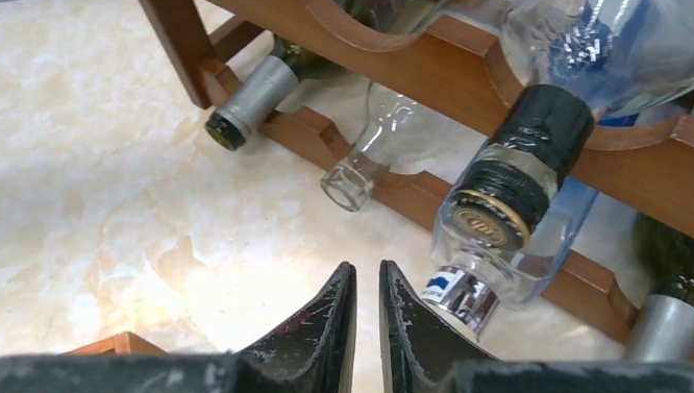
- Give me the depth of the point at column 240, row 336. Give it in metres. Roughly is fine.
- It's about 0.27 m away.
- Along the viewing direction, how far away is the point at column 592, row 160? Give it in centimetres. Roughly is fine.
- The camera is 16 cm from the point at column 592, row 160.
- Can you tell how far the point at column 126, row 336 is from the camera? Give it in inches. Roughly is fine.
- Approximately 9 in.
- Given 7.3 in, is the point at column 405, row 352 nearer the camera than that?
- Yes
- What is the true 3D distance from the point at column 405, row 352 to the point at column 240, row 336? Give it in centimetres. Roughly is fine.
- approx 22 cm
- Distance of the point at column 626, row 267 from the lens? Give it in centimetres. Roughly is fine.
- Roughly 27 cm.
